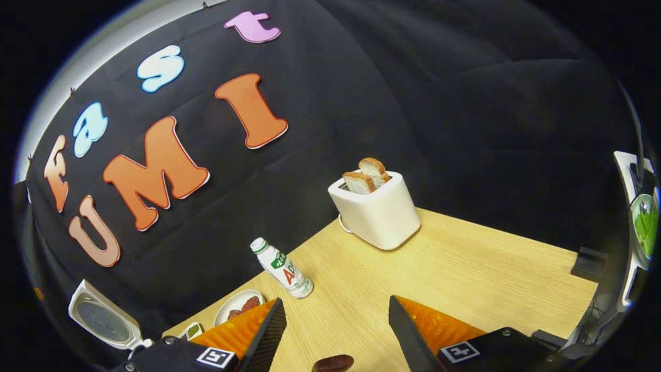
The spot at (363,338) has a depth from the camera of 26.2 cm.
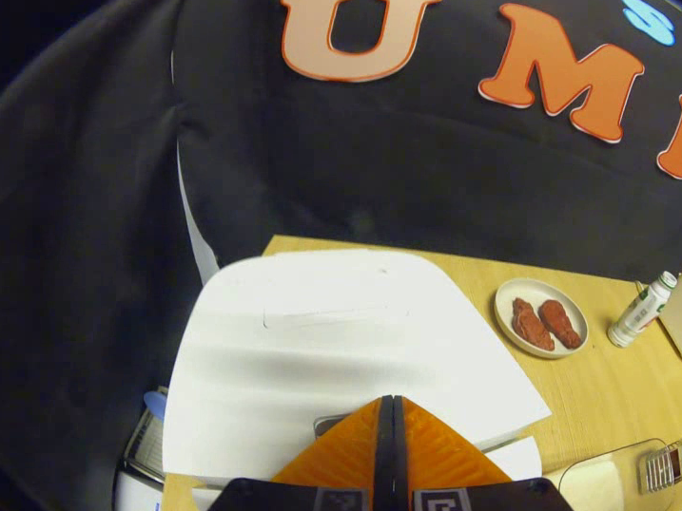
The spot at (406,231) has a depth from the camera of 72.4 cm.
